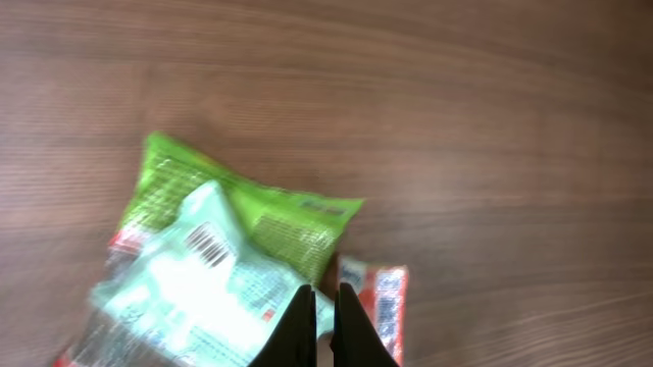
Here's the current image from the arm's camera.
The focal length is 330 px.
Along its longest axis, how long is the barcode at pixel (205,241)? No need to be exact.
Answer:
25 mm.
depth of the packet at pixel (380,281)
No need to be exact.
Answer:
210 mm.
